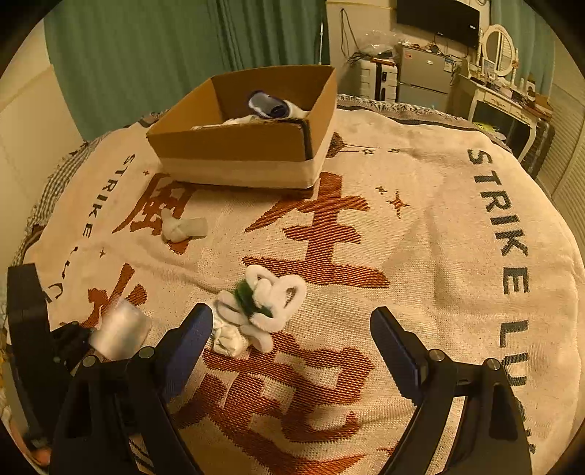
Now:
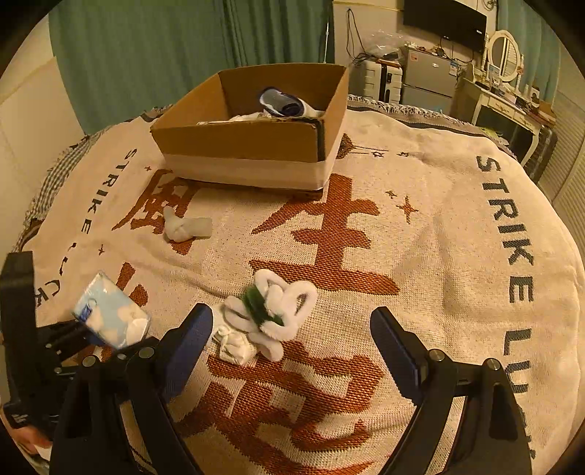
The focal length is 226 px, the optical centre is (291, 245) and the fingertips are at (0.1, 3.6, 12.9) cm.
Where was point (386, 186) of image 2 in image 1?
[376, 182]
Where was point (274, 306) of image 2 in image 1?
[263, 298]
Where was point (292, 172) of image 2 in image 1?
[284, 172]
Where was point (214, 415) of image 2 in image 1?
[208, 406]
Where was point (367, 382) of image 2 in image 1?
[357, 374]
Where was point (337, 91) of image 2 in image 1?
[323, 92]
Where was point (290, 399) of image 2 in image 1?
[281, 390]
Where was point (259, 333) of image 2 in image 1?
[250, 325]
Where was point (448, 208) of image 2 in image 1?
[440, 202]
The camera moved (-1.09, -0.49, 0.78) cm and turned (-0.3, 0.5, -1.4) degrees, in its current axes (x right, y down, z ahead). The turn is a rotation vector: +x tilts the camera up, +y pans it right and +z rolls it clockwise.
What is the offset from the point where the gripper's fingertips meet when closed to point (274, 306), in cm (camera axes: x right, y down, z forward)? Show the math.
In image 1: (263, 298)
Lens distortion: small
Without the rotation = (263, 298) rotated by (0.3, -0.5, 1.4) degrees = (260, 296)
Parallax in x = 260 - 274 = -14 px
Pixels from centre = 260 - 291 = -31 px
Depth = (focal length * move right - pixels from centre * move ahead) / parallax = (226 * (-1.09) - (-31) * 0.78) / (-14) = (-246.34 - (-24.18)) / (-14) = -222.16 / (-14) = 15.9 cm
Right of the camera = (x - centre x) * depth / focal length = (274 - 291) * 15.9 / 226 = -1.2 cm
Down from the camera = (y - centre y) * depth / focal length = (306 - 245) * 15.9 / 226 = 4.3 cm
From the fingertips = (right, down, depth) - fingertips = (-1.2, 4.3, 15.9) - (0.1, 3.6, 12.9) = (-1.3, 0.7, 3.0) cm
Between the fingers? no
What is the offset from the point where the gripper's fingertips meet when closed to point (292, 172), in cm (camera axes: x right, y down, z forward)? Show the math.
In image 1: (284, 172)
Lens distortion: small
Without the rotation = (284, 172) rotated by (0.3, -0.5, 1.4) degrees = (284, 170)
Parallax in x = 284 - 292 = -8 px, too small to triangulate
Estimated depth: about 22.8 cm
Right of the camera: about 0.1 cm
Down from the camera: about -7.6 cm
From the fingertips = (right, down, depth) - fingertips = (0.1, -7.6, 22.8) - (0.1, 3.6, 12.9) = (0.0, -11.2, 9.9) cm
Between the fingers? no
